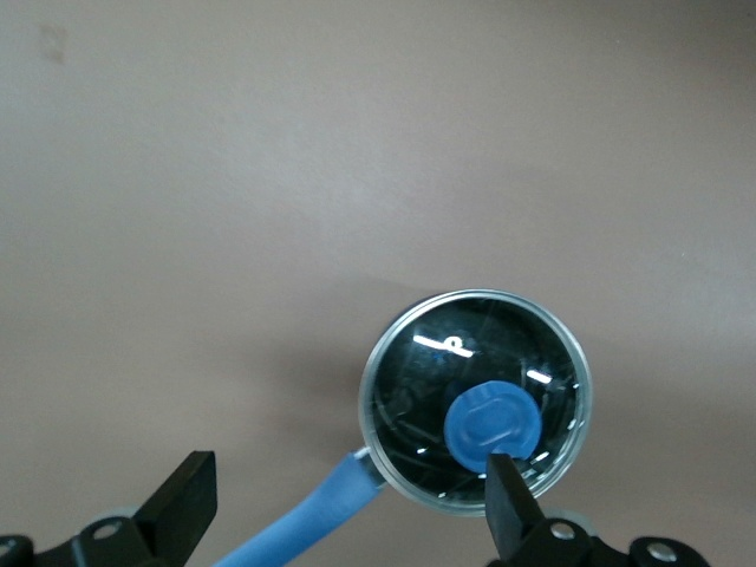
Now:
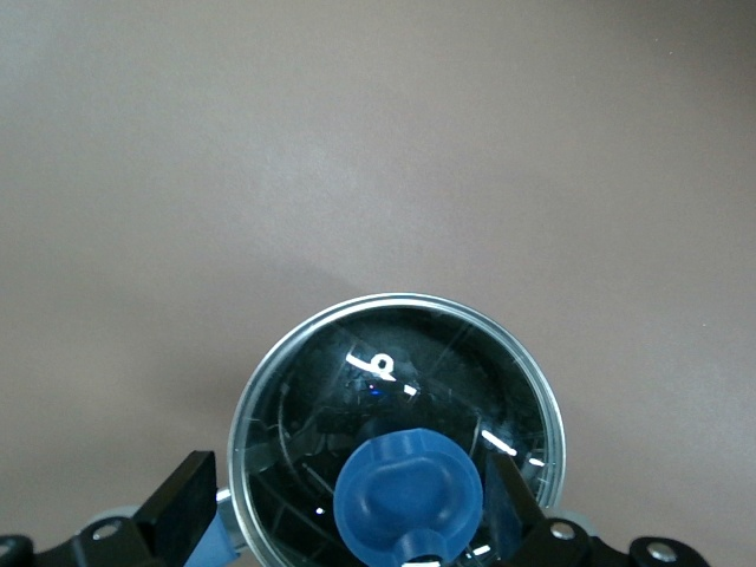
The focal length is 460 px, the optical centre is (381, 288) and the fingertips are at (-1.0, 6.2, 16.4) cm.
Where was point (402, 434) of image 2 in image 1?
[480, 387]
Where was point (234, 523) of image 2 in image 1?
[373, 470]
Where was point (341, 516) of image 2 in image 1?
[451, 445]
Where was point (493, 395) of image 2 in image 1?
[531, 347]
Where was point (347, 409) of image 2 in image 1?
[436, 378]
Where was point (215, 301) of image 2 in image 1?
[308, 320]
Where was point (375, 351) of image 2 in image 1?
[445, 335]
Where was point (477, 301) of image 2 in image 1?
[504, 276]
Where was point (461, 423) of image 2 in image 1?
[513, 371]
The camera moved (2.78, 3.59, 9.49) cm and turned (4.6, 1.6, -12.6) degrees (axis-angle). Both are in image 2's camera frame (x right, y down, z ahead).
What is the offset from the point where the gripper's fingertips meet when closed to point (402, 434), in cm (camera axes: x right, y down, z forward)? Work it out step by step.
Match in image 1: (480, 387)
Lens distortion: small
Corrected for the turn = (480, 387) rotated by (-4.6, -1.6, 12.6) degrees = (440, 444)
Shift in x = 440 − 402 = 38 px
Pixels from centre = 440 − 381 = 59 px
Depth = (focal length × move right − pixels from centre × move ahead) ÷ shift = (460 × 2.78 − 59 × 9.49) ÷ 38 = (1278.8 − 559.91) ÷ 38 = 718.89 ÷ 38 = 18.9 cm
Right of the camera = (x − centre x) × depth ÷ focal length = (402 − 381) × 18.9 ÷ 460 = 0.9 cm
Down from the camera = (y − centre y) × depth ÷ focal length = (434 − 288) × 18.9 ÷ 460 = 6.0 cm
From the fingertips = (right, down, depth) − fingertips = (0.9, 6.0, 18.9) − (-1.0, 6.2, 16.4) = (1.9, -0.2, 2.5) cm
Between the fingers? no
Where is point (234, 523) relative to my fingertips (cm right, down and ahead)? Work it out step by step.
Match in image 1: (373, 470)
Lens distortion: small
Corrected for the turn = (373, 470) rotated by (-4.6, -1.6, 12.6) degrees = (315, 506)
Shift in x = 315 − 234 = 81 px
Pixels from centre = 315 − 381 = -66 px
Depth = (focal length × move right − pixels from centre × move ahead) ÷ shift = (460 × 2.78 − (-66) × 9.49) ÷ 81 = (1278.8 − (-626.34)) ÷ 81 = 1905.14 ÷ 81 = 23.5 cm
Right of the camera ≈ -7.6 cm
Down from the camera ≈ 12.1 cm
From the fingertips = (right, down, depth) − fingertips = (-7.6, 12.1, 23.5) − (-1.0, 6.2, 16.4) = (-6.6, 5.9, 7.1) cm
Between the fingers? no
